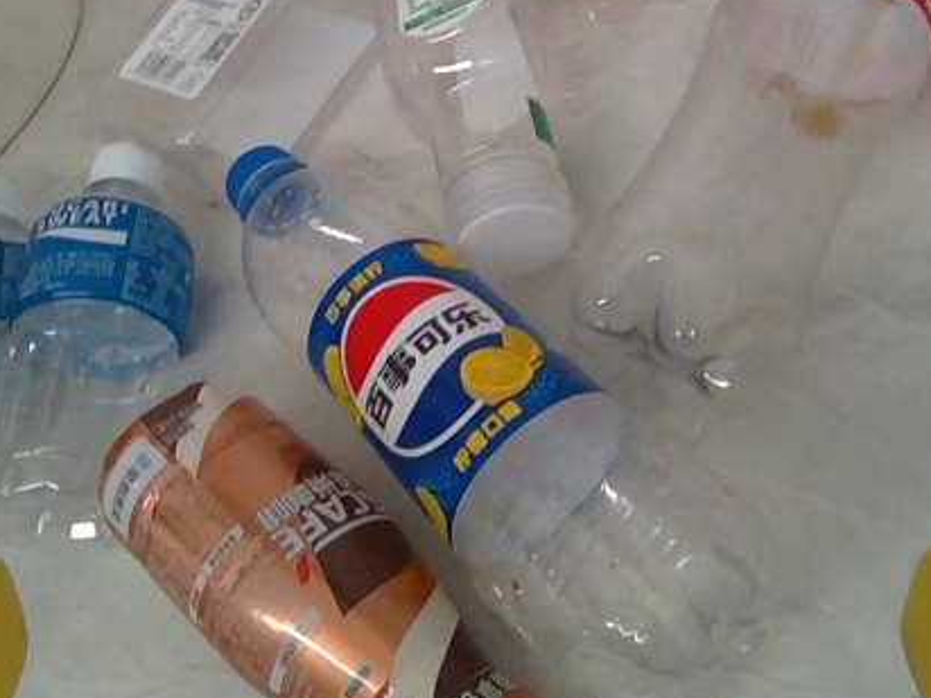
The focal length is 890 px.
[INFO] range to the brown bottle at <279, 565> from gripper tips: 14.4 cm
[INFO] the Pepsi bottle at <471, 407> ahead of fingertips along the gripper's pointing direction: 11.2 cm
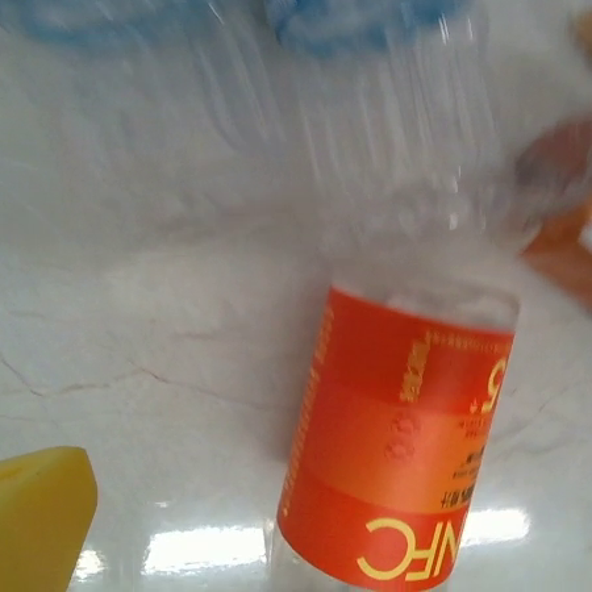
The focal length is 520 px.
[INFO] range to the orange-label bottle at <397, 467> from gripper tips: 4.6 cm
